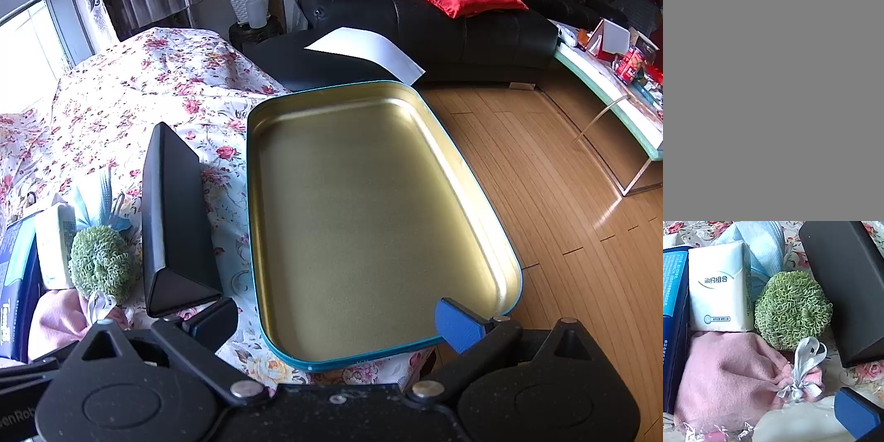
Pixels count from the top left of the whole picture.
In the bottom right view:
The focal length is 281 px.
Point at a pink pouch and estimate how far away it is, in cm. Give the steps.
Position in the image: (727, 376)
Edge pixels: (680, 382), (821, 383)
Size in the image = sqrt((821 - 680)^2 + (383 - 382)^2) = 141 px
True size ≈ 9.9 cm
Distance = focal length * true size / size in the image = 281 * 9.9 / 141 = 19.7 cm
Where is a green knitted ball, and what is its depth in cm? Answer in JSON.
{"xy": [791, 309], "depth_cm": 20.2}
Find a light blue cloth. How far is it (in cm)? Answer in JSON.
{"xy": [762, 245], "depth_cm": 25.0}
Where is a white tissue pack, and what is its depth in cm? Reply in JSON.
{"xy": [718, 287], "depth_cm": 21.8}
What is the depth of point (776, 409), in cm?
17.5
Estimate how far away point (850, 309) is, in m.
0.213
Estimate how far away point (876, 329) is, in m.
0.187
